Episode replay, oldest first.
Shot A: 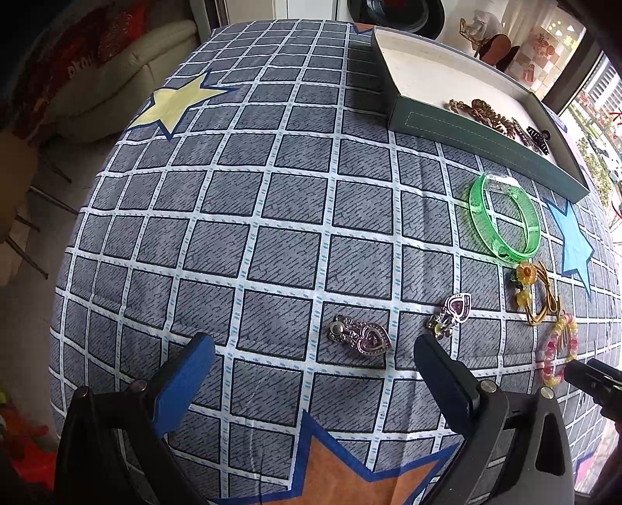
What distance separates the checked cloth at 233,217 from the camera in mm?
142
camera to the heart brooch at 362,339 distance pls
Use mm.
121
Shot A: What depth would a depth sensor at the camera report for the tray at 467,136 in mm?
148
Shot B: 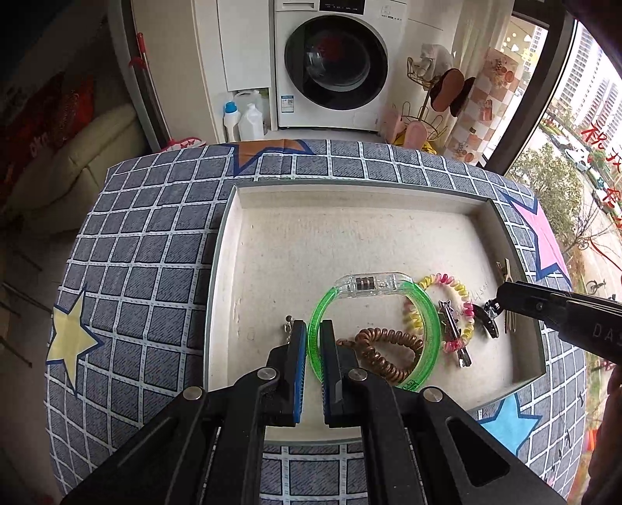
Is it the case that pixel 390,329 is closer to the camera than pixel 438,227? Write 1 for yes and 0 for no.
1
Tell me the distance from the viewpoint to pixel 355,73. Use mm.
791
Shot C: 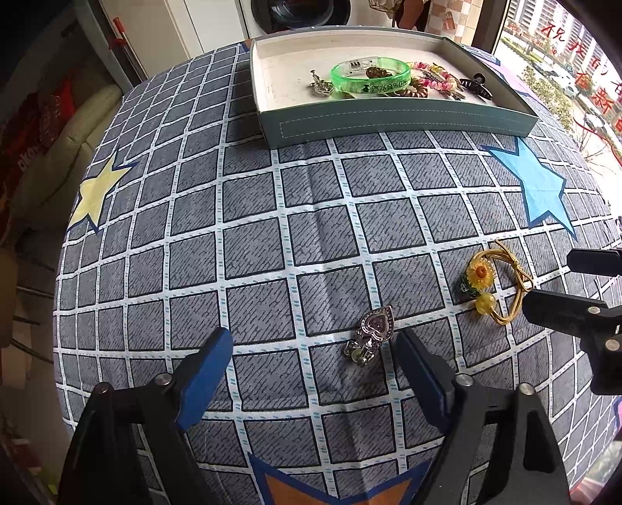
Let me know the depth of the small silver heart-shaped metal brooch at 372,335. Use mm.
119
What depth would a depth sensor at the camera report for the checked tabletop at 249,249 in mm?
142
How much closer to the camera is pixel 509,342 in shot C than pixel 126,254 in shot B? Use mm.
100
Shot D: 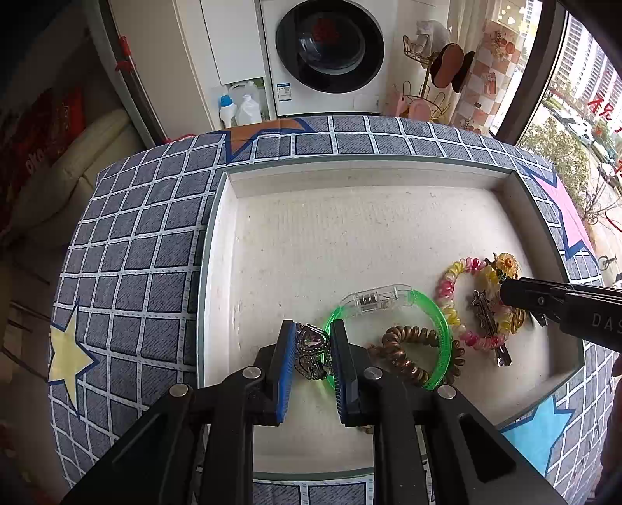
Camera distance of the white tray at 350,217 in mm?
188
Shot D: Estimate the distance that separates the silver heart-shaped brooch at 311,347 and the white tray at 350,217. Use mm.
107
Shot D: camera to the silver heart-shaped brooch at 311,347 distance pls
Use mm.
125
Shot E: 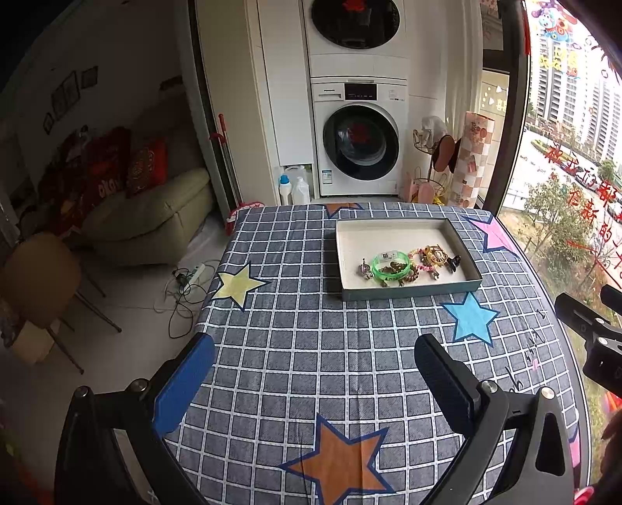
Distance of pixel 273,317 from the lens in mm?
424
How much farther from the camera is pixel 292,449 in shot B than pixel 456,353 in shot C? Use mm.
26
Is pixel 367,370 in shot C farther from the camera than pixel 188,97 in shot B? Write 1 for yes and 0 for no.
0
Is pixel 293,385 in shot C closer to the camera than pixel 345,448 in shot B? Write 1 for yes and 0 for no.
1
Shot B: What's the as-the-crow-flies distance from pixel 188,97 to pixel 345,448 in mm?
1130
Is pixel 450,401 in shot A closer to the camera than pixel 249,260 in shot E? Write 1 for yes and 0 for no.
1
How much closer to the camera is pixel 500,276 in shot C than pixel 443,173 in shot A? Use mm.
32
